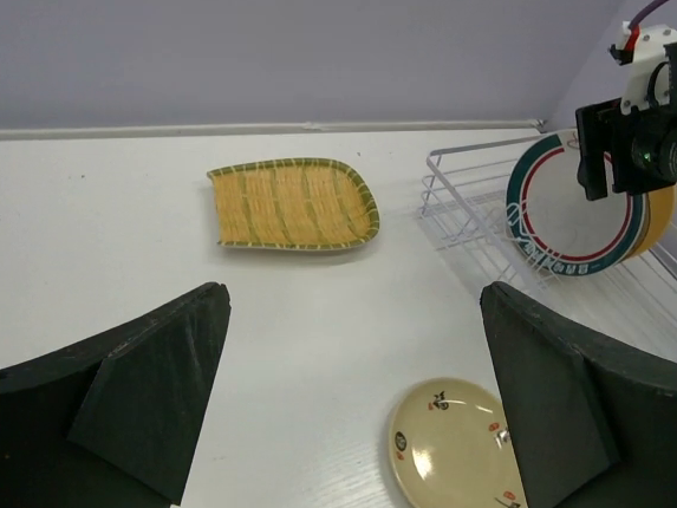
Q: Please estimate how far the beige plate seen at x=449, y=448 lies ahead of the gripper tips along its pointing axis.
[A] 2.7 inches
[B] 1.8 inches
A: B
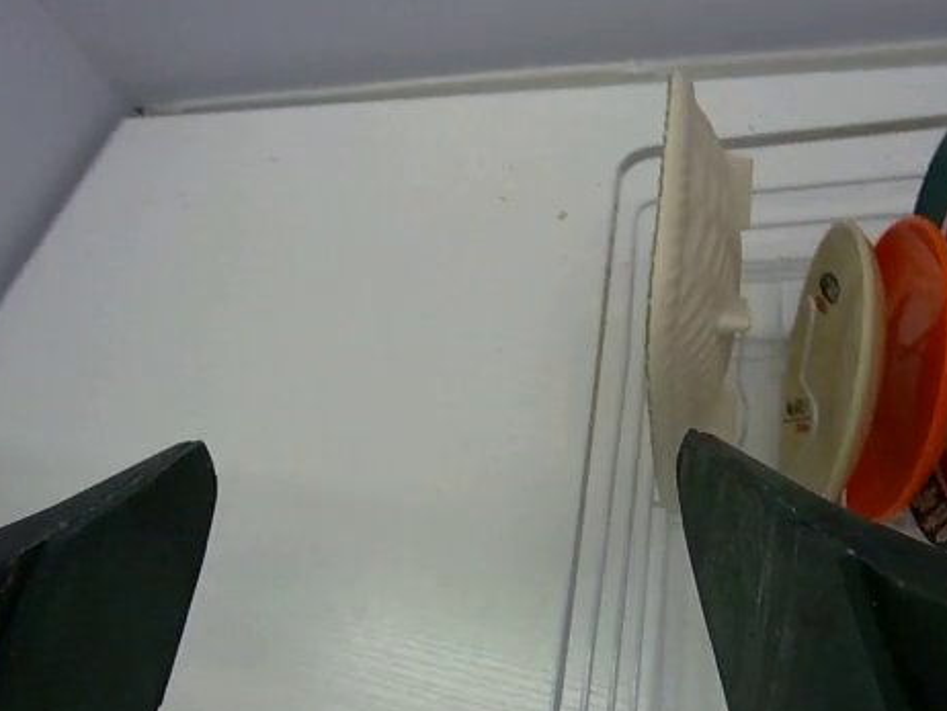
Q: Please estimate how far the orange plate seen at x=927, y=343 lies ahead of the gripper tips along its pointing axis.
[A] 5.4 inches
[B] 2.6 inches
[C] 3.7 inches
A: A
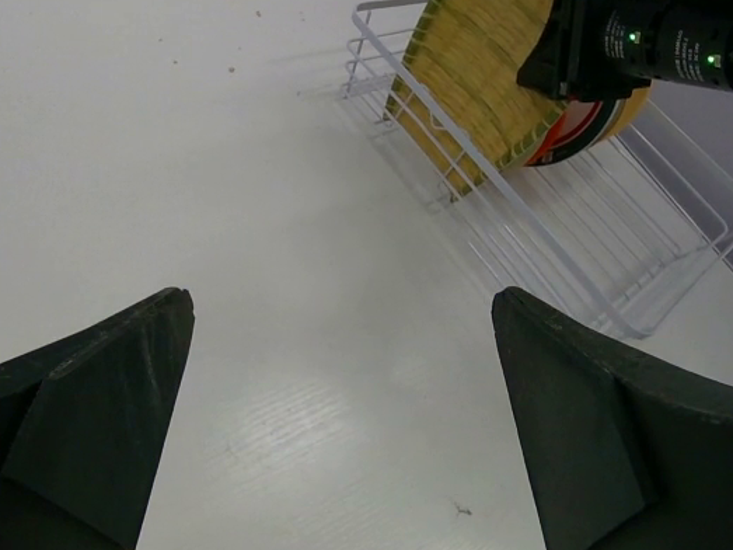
Q: Please estimate how far the tan plate seen at x=482, y=21 lies ahead of the gripper tips along its pointing axis.
[A] 29.1 inches
[B] 41.2 inches
[C] 20.6 inches
[D] 14.6 inches
A: D
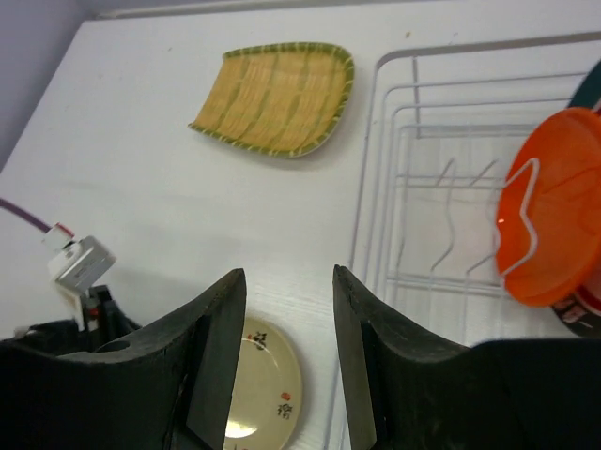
Q: Please estimate how far the tan plate seen at x=278, y=97 lies ahead of the gripper tips along its pointing axis.
[A] 14.5 inches
[B] 22.1 inches
A: A
